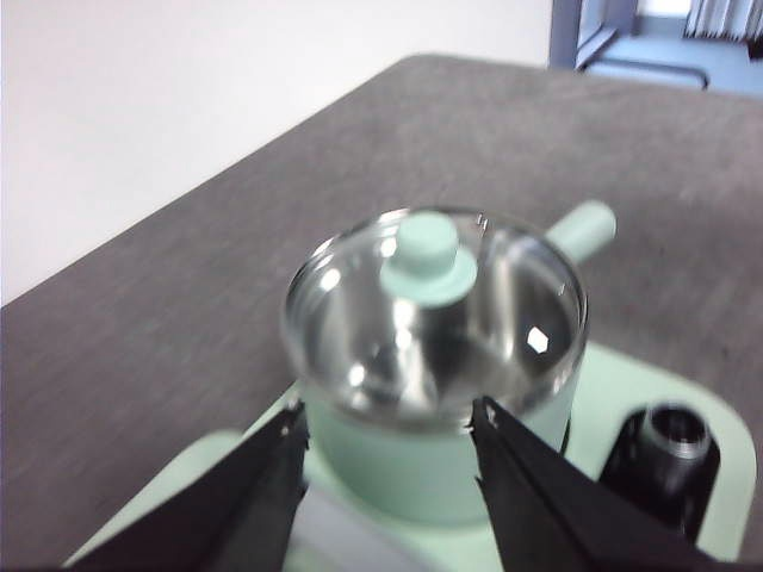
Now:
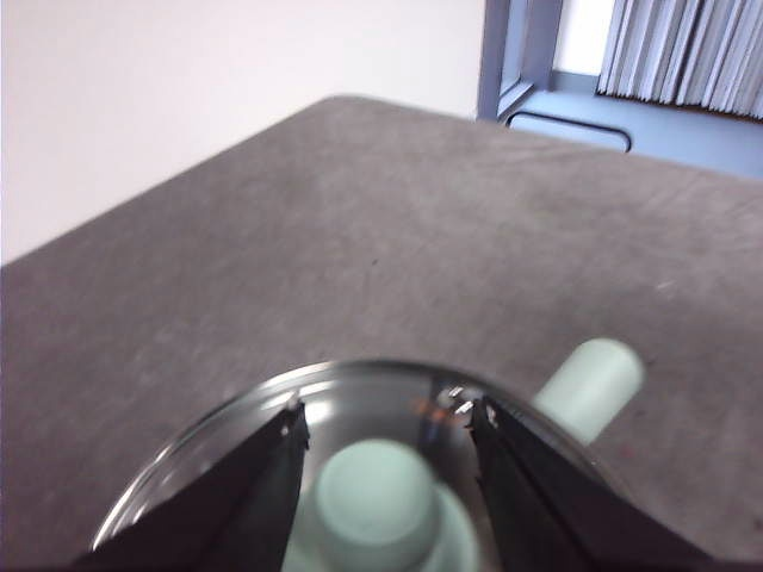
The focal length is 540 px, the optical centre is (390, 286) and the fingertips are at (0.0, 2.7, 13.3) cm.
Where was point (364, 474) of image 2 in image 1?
[422, 228]
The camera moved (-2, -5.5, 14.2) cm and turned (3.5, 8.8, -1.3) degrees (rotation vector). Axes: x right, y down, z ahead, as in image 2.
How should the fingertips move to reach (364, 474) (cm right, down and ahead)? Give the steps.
In image 1: (422, 228)
Lens distortion: small
Corrected for the turn = (422, 228) rotated by (-3.5, -8.8, 1.3) degrees = (340, 261)
Disparity in y = 261 − 474 = -213 px
Pixels from centre = 261 − 286 = -25 px
Depth = (focal length × move down − pixels from centre × move ahead) ÷ disparity = (540 × (-5.5) − (-25) × 14.2) ÷ (-213) = (-2970 − (-355)) ÷ (-213) = -2615 ÷ (-213) = 12.3 cm
Right of the camera = (x − centre x) × depth ÷ focal length = (364 − 390) × 12.3 ÷ 540 = -0.6 cm
Down from the camera = (y − centre y) × depth ÷ focal length = (474 − 286) × 12.3 ÷ 540 = 4.3 cm
From the fingertips = (right, down, depth) − fingertips = (-0.6, 4.3, 12.3) − (0.0, 2.7, 13.3) = (-0.6, 1.6, -1.0) cm
Between the fingers? maybe
